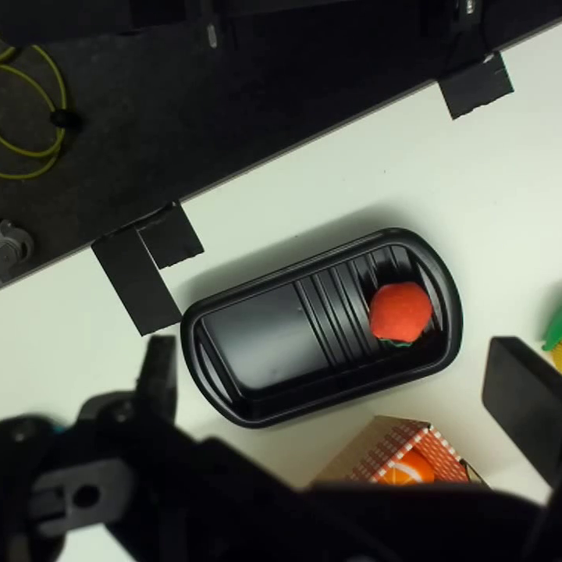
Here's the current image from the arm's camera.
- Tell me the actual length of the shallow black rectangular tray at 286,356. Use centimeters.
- 26.1 cm.
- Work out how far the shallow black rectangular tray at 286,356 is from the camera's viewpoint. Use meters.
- 0.583 m.
